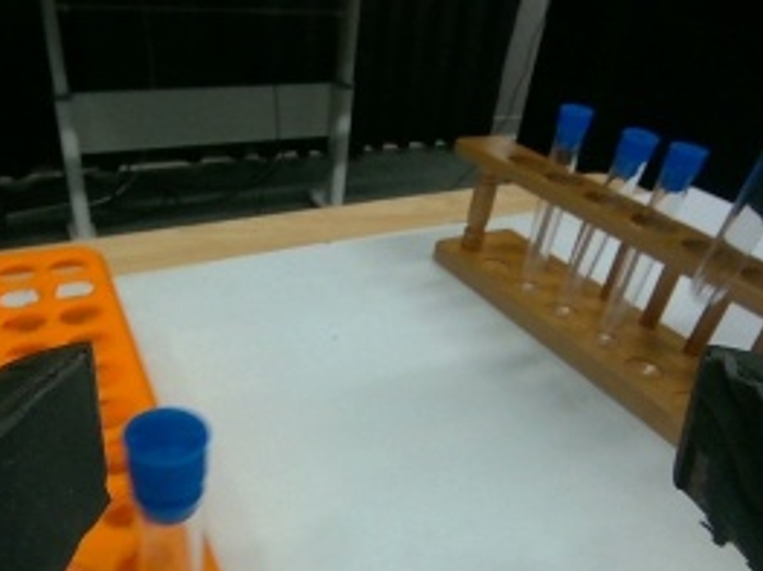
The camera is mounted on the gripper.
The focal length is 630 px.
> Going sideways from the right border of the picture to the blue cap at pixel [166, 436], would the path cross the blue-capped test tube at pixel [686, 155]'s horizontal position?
Yes.
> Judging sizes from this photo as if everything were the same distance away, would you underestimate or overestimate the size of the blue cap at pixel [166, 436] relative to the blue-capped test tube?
Overestimate.
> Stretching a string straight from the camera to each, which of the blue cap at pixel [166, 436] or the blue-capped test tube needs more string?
The blue-capped test tube.
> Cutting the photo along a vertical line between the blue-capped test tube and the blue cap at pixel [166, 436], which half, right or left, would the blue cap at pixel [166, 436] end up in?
Left.
